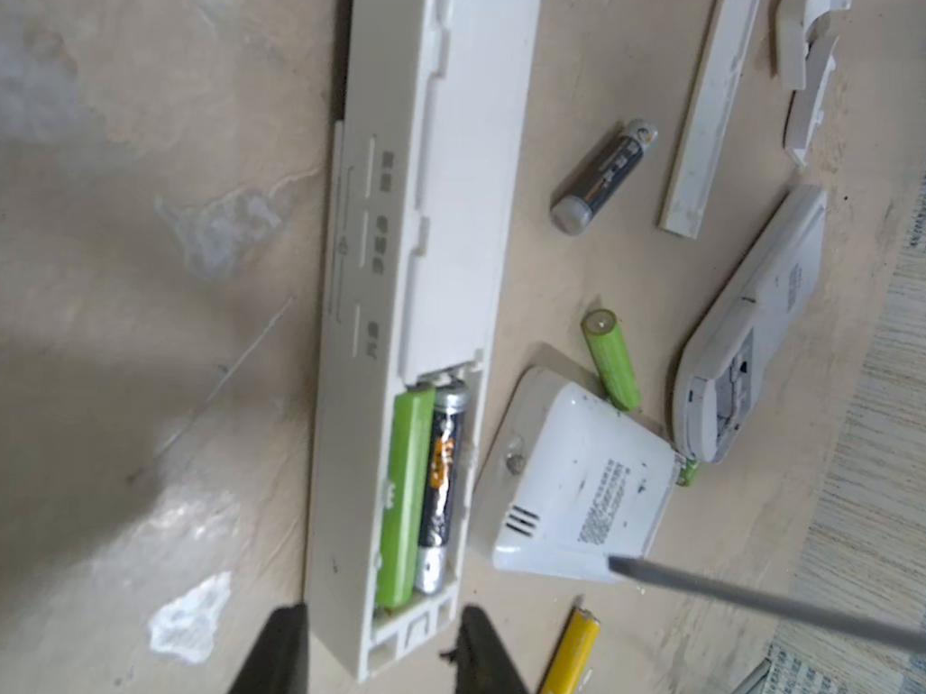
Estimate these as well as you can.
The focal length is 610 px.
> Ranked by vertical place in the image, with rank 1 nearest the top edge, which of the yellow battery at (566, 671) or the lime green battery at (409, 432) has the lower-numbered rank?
the lime green battery
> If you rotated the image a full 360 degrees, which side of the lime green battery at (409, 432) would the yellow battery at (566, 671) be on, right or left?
right
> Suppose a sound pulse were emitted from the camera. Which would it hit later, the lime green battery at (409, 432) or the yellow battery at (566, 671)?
the yellow battery
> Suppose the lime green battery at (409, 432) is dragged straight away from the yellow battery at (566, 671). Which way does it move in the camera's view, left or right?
left
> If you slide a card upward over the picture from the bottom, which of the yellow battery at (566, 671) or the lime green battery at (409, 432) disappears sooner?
the yellow battery
